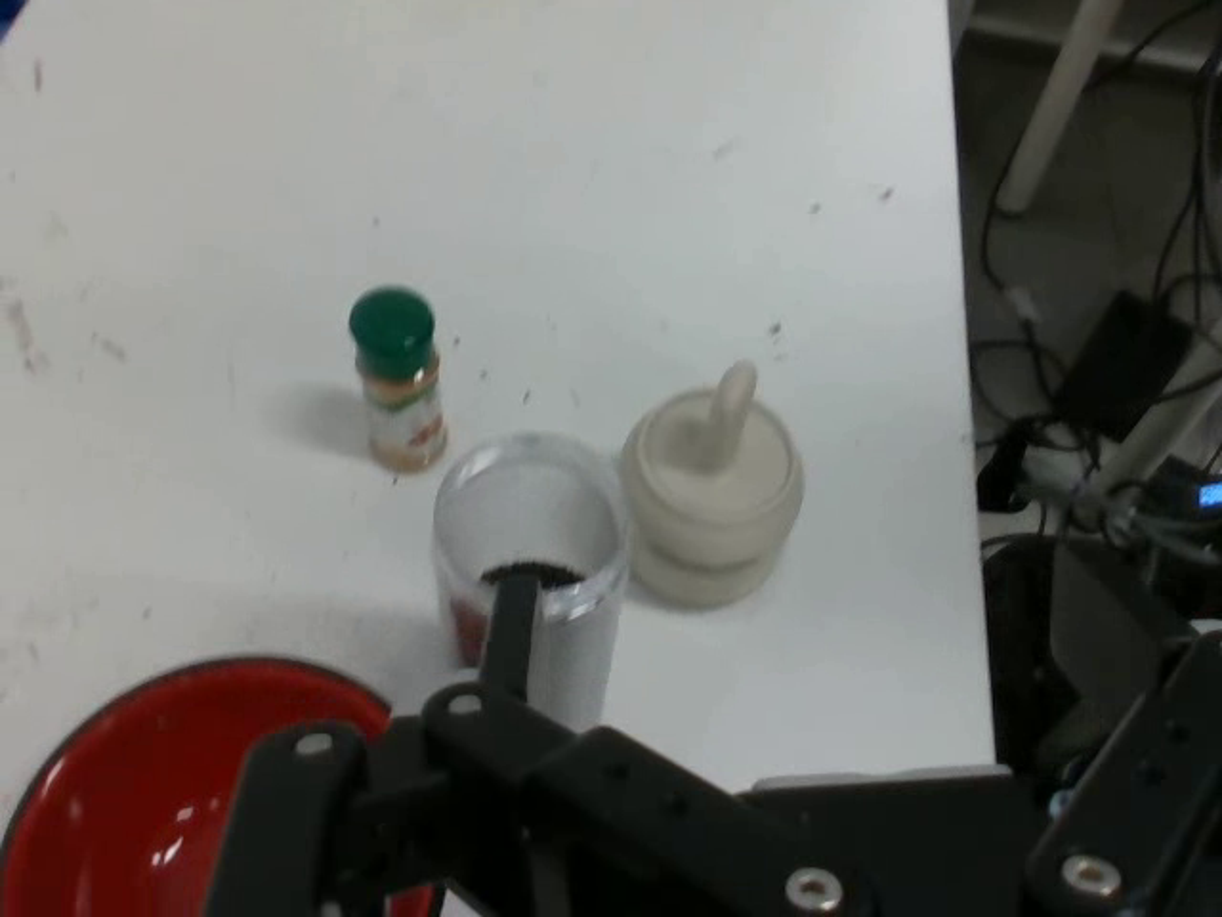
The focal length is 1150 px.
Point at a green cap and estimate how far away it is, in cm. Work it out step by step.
Location: (392, 319)
Edge pixels: (392, 287), (392, 379)
Apparent size = 379 − 287 = 92 px
Real size ≈ 4.0 cm
Depth = focal length × real size ÷ apparent size = 1150 × 4.0 ÷ 92 = 50.0 cm
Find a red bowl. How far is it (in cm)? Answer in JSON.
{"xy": [117, 826], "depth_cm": 43.8}
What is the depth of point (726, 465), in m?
0.49
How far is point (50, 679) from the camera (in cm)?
50.1
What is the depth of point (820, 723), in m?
0.51
